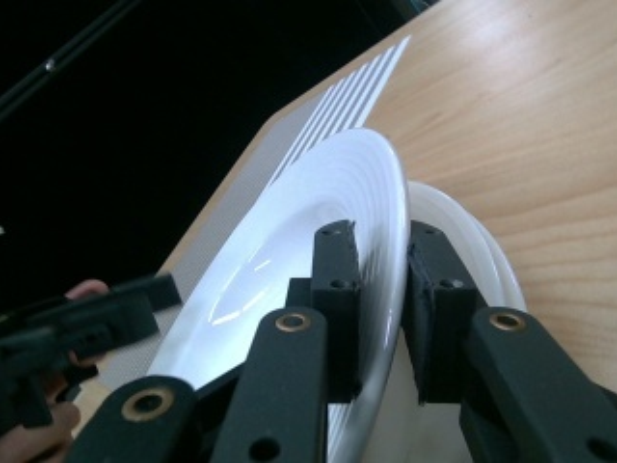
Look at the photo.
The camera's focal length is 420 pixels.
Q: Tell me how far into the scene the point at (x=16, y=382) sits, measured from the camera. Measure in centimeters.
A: The point at (x=16, y=382) sits about 20.0 cm away.
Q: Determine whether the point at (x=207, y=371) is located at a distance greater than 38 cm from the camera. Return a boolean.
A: false
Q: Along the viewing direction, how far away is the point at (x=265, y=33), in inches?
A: Its depth is about 55.9 in.
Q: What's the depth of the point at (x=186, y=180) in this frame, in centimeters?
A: 132.3 cm from the camera.
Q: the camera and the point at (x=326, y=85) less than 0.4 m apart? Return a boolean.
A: false
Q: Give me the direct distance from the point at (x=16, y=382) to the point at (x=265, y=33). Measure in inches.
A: approx 56.0 in
